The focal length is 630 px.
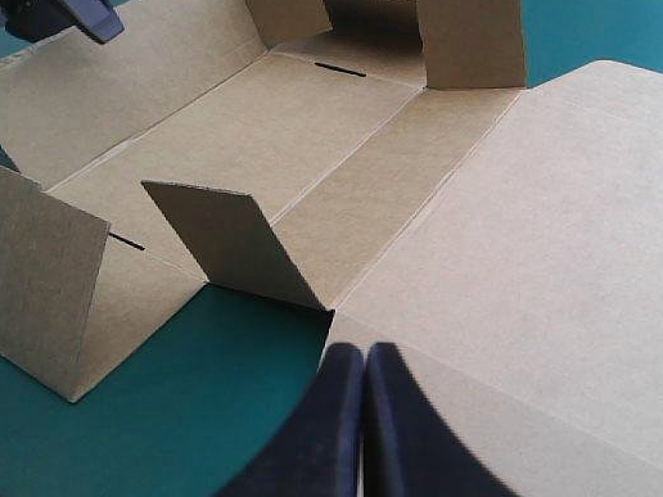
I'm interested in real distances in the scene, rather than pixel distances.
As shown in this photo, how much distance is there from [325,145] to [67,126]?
0.673 ft

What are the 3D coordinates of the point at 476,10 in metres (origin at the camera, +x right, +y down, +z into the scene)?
(0.117, -0.192, 0.503)

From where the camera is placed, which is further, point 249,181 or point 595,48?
point 595,48

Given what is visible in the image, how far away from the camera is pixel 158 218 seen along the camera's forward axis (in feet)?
1.490

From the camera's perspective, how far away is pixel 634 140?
1.549ft

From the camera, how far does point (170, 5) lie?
574 millimetres

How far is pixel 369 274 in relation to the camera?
0.391 metres

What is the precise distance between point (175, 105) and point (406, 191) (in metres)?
0.249

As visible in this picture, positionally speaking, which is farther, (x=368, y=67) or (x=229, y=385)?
(x=368, y=67)

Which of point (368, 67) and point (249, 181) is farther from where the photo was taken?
point (368, 67)

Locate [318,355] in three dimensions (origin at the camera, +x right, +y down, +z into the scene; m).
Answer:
(-0.007, 0.059, 0.353)

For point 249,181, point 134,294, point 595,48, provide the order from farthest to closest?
point 595,48 → point 249,181 → point 134,294

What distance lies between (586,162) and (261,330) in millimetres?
267

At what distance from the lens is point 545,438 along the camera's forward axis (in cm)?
30.0

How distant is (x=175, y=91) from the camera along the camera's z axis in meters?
0.579

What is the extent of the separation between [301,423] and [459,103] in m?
0.485

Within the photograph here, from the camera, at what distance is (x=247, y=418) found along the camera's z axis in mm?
329

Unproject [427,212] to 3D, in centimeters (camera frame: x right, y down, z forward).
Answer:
(6.5, -2.5, 43.0)

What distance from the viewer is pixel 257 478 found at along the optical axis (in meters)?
0.076

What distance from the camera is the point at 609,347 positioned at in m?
0.335

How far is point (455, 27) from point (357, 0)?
0.126 metres

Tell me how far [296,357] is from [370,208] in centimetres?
13.1

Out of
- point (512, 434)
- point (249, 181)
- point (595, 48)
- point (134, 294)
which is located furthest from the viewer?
point (595, 48)
